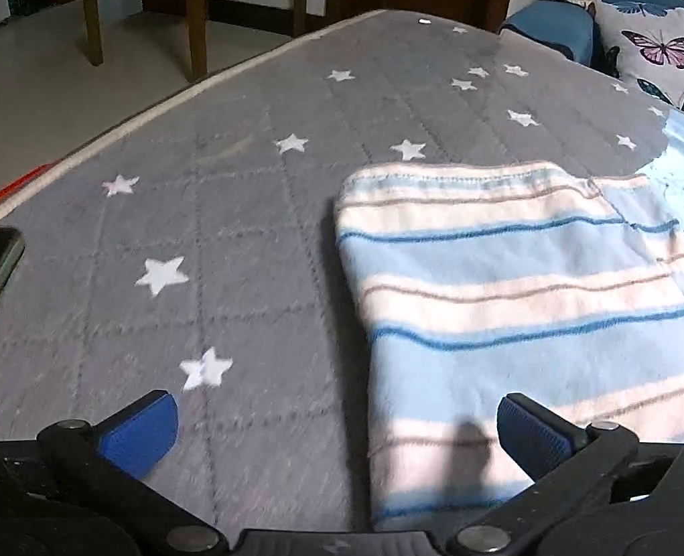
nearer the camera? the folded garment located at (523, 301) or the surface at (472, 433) It's the surface at (472, 433).
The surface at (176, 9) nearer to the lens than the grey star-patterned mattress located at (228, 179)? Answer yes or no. No.
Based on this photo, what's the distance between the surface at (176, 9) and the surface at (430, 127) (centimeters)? Roughly 289.8 cm.
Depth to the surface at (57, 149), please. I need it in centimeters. It's roughly 152.8 cm from the lens.
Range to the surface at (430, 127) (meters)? The camera is 0.342 m from the surface at (430, 127).
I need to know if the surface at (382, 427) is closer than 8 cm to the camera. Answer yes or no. No.
